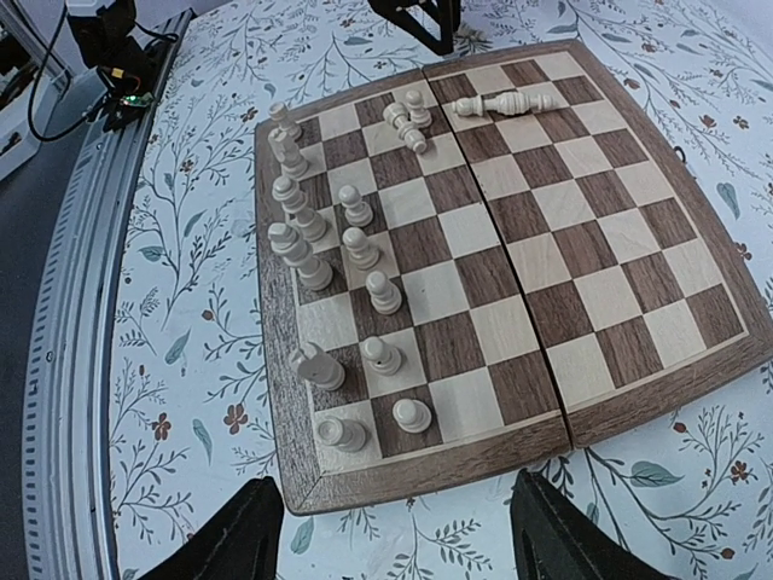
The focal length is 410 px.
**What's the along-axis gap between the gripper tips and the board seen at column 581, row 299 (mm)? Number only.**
112

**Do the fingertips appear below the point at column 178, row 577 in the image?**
no

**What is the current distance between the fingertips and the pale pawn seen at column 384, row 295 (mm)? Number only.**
118

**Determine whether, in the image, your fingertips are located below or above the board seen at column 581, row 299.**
below

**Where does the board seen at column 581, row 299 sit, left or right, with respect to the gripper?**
right

